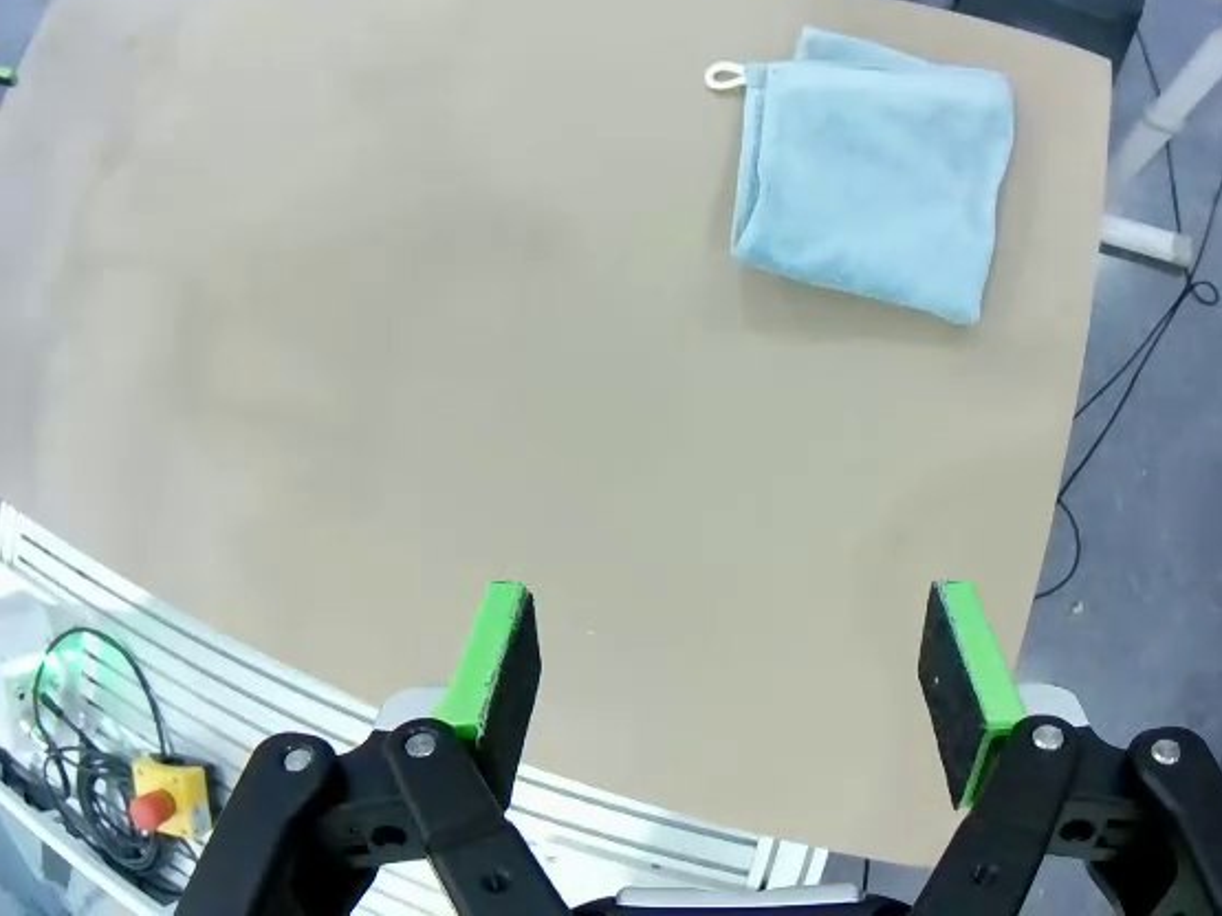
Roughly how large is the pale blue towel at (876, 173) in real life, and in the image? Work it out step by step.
Real span ≈ 17.4 cm
Endpoints: (743, 141), (995, 203)
Apparent span = sqrt((995 - 743)^2 + (203 - 141)^2) = 260 px
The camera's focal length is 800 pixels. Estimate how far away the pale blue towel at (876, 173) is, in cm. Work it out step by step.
Distance from the camera = focal length * real span / apparent span = 800 * 17.4 / 260 = 53.5 cm
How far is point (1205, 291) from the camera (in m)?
1.340
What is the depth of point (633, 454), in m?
0.515
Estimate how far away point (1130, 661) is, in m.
1.274
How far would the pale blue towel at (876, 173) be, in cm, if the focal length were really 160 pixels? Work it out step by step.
Distance from the camera = focal length * real span / apparent span = 160 * 17.4 / 260 = 10.7 cm
